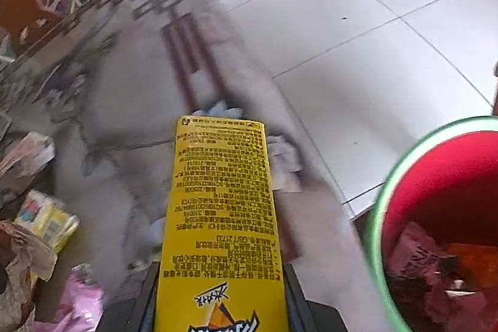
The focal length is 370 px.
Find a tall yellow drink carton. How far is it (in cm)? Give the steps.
Pixel: (223, 291)
Edges: (155, 301), (285, 301)
Size in the image = 285 - 155 = 130 px
True size ≈ 3.6 cm
Distance from the camera = focal length · true size / size in the image = 370 · 3.6 / 130 = 10.2 cm
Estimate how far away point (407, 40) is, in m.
1.20
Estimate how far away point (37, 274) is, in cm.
17.9
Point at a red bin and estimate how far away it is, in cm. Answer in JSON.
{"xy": [419, 188], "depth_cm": 35.4}
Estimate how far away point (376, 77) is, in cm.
118.0
